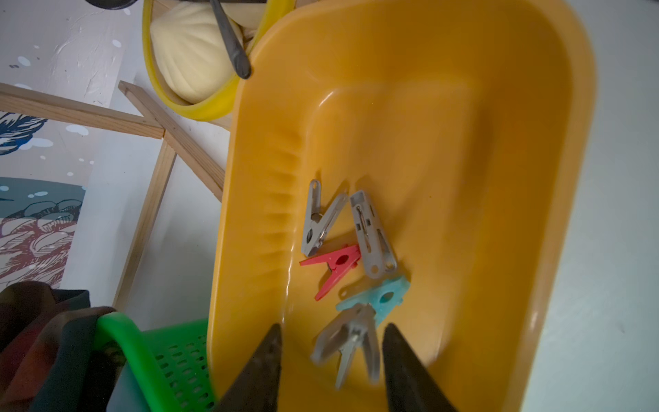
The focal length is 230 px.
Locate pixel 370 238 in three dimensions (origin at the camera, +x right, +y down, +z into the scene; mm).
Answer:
(26, 20, 147)

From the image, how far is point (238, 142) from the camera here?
14.9 centimetres

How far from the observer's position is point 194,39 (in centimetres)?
17.2

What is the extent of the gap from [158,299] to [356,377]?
0.289 metres

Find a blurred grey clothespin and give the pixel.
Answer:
[350, 343]

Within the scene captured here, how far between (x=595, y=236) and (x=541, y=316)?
2.99 inches

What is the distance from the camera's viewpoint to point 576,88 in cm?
7.3

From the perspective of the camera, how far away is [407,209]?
0.156 metres

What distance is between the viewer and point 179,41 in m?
0.172

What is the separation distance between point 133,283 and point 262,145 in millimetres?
338

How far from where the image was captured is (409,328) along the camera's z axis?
156 mm

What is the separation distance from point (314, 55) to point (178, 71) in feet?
0.377

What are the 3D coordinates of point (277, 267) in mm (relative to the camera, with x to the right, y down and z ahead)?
(-45, 51, 198)

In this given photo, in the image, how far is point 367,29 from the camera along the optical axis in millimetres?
120

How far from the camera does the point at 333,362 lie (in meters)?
0.181

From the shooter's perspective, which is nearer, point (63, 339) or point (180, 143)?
point (63, 339)

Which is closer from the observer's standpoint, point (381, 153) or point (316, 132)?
point (381, 153)

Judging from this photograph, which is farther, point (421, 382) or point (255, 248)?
point (255, 248)

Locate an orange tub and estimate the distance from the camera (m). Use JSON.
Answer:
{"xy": [463, 142], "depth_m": 0.141}
